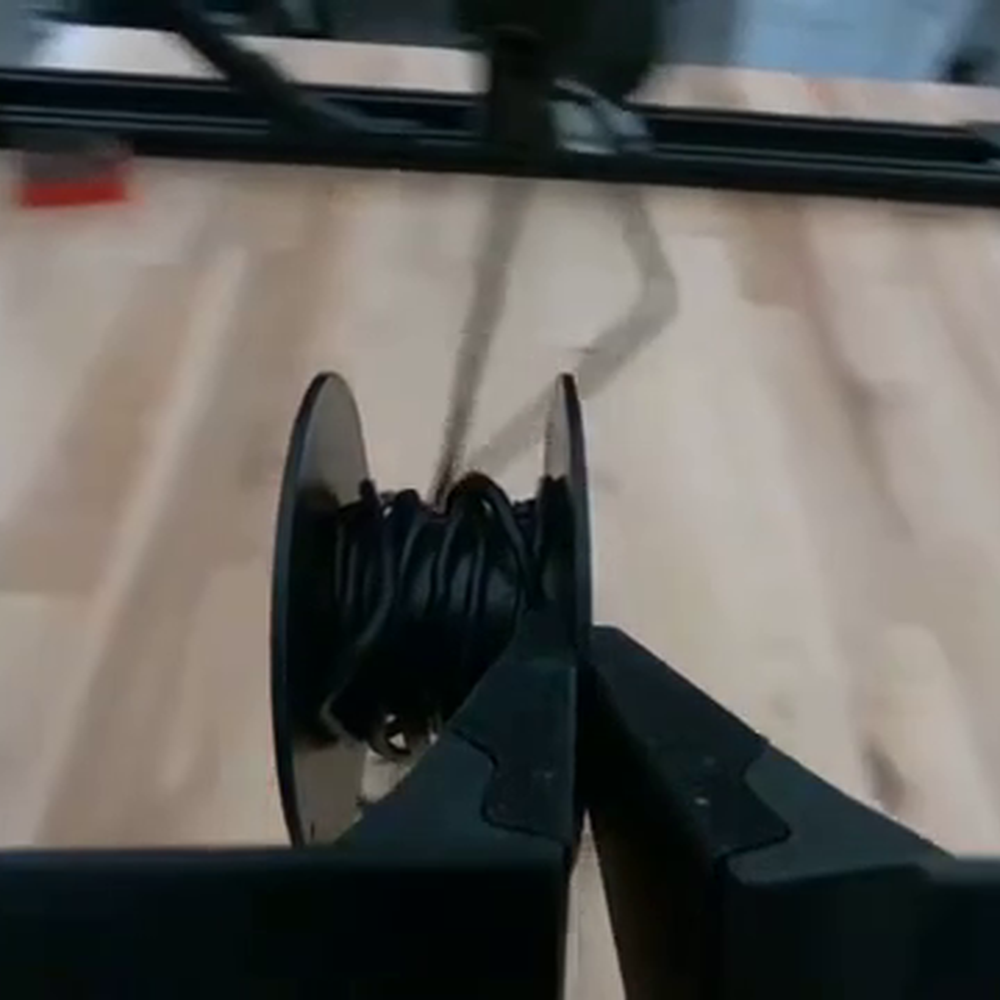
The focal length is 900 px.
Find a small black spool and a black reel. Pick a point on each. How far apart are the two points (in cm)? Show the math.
Small black spool: at (326, 490), depth ≈ 12.8 cm
Black reel: at (412, 579), depth ≈ 12.3 cm
Offset across the image ≈ 1.8 cm
Depth offset = 12.8 - 12.3 = 0.5 cm
Straight-line distance = √(offset across the image² + depth offset²) = √(1.8² + 0.5²) = 1.9 cm
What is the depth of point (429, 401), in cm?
45.5
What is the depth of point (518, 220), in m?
0.560
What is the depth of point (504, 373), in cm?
47.0
